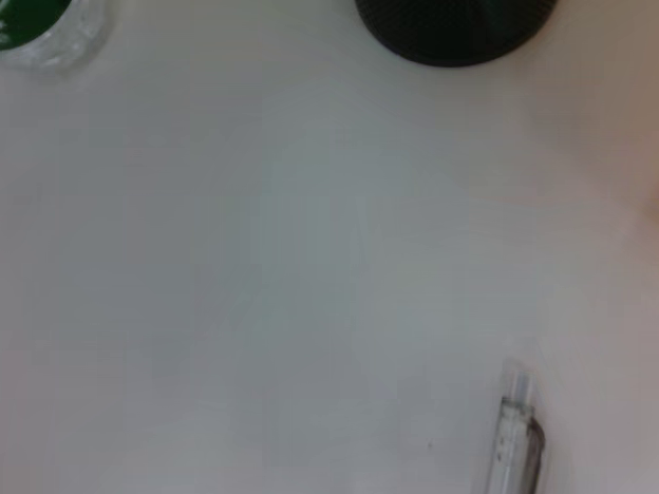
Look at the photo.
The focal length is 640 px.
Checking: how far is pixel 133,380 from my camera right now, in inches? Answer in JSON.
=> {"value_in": 9.5}
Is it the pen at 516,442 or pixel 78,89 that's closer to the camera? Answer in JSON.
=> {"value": "pen at 516,442"}
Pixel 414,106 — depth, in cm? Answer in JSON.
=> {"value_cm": 24.2}
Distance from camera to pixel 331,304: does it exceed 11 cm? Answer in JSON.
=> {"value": true}
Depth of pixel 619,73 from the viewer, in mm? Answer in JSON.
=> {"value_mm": 231}
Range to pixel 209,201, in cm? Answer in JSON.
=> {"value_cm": 24.8}
